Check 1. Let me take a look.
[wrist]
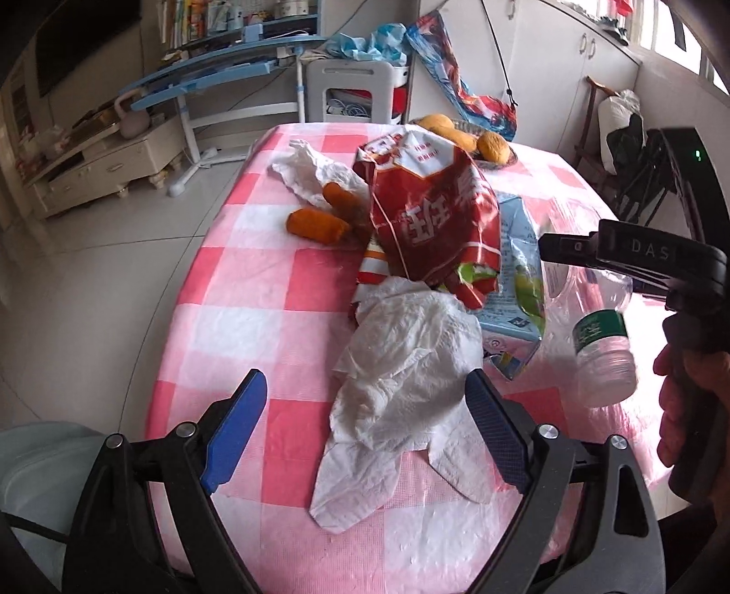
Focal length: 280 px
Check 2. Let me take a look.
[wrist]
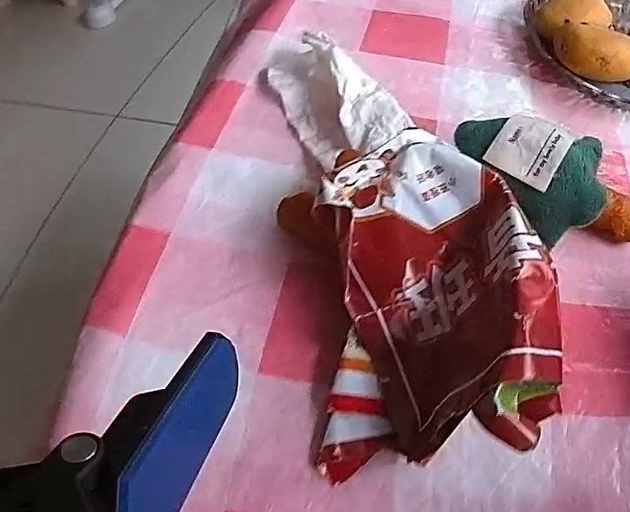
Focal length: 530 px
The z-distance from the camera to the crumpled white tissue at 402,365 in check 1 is 107mm.
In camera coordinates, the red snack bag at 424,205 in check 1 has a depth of 146mm.
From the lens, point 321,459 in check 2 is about 177mm away.
